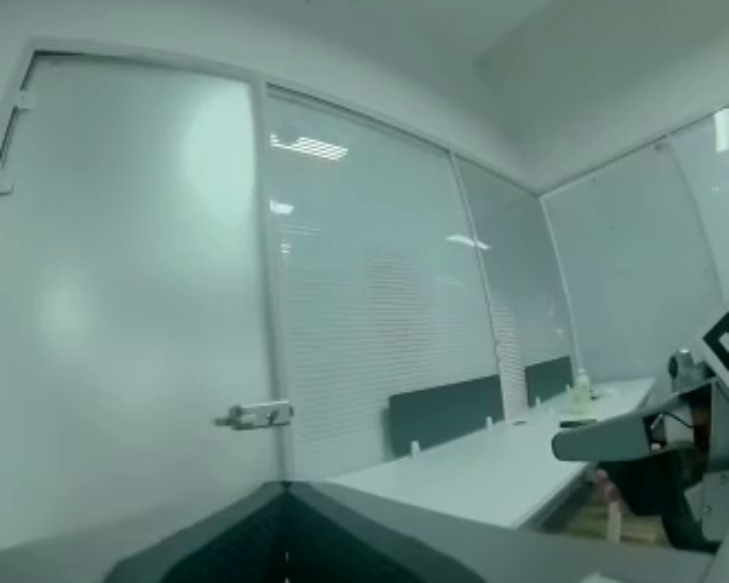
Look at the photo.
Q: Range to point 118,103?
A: 87.1cm.
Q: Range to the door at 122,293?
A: 76.5cm.
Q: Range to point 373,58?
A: 186.2cm.
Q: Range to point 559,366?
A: 218.2cm.
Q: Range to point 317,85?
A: 149.0cm.
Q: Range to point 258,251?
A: 106.6cm.
